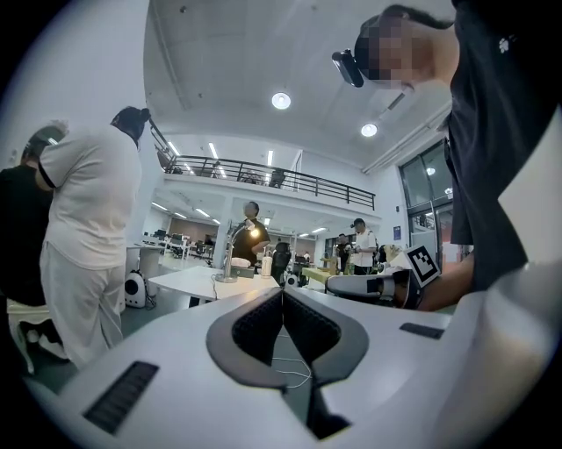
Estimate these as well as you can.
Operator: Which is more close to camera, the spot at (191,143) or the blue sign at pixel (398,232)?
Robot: blue sign at pixel (398,232)
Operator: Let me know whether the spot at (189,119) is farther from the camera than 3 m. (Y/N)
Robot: Y
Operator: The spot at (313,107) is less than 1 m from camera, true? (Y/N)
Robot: N
